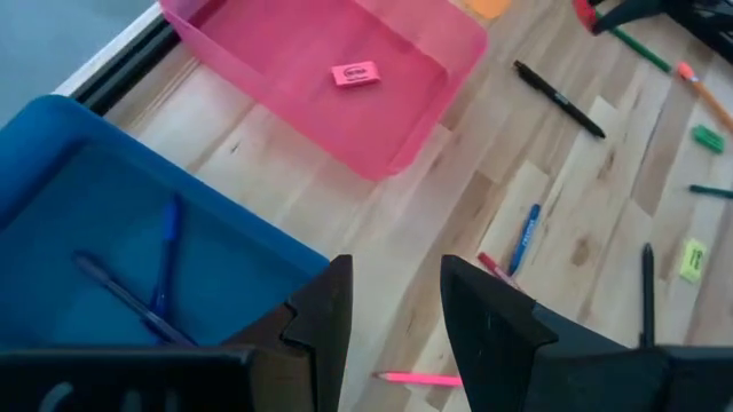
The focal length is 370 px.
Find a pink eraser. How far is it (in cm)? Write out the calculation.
Position in the image: (352, 74)
Edges: (334, 77), (376, 71)
Size in pixels = √((376 - 334)² + (77 - 71)²) = 42 px
Actual size ≈ 4.6 cm
Depth = focal length × actual size / size in pixels = 370 × 4.6 / 42 = 40.5 cm
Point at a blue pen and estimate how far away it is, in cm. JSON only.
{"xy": [530, 223], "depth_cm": 40.3}
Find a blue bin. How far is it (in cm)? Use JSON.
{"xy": [89, 184], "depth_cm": 31.4}
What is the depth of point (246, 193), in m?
0.345
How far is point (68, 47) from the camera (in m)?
0.387
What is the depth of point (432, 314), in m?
0.361
